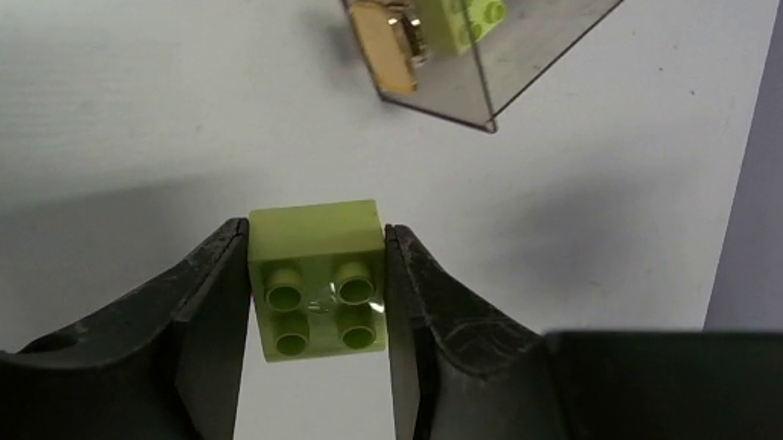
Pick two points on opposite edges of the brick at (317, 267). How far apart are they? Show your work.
Physical span ≈ 3.9 cm
Endpoints: (312, 204), (325, 356)
Apparent span = √((325 − 312)² + (356 − 204)²) = 153 px
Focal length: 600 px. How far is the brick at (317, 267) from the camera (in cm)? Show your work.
Distance = focal length × physical span / apparent span = 600 × 3.9 / 153 = 15.3 cm
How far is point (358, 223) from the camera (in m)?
0.143
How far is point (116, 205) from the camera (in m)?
0.212
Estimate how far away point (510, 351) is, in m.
0.072
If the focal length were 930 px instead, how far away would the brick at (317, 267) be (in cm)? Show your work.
Distance = focal length × physical span / apparent span = 930 × 3.9 / 153 = 23.7 cm
